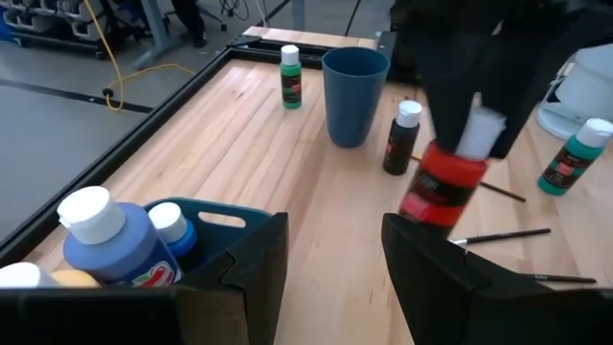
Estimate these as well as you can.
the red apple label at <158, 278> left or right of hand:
Left
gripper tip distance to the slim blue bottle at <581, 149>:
38.6cm
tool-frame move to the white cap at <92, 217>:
12.8cm to the left / 2.3cm down / 5.3cm forward
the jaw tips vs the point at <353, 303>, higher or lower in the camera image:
Higher
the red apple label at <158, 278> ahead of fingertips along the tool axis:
7.8cm
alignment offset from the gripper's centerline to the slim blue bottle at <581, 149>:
29.9cm to the right / 3.7cm down
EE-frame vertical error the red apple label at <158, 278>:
8.4cm down
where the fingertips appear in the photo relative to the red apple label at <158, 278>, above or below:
Above
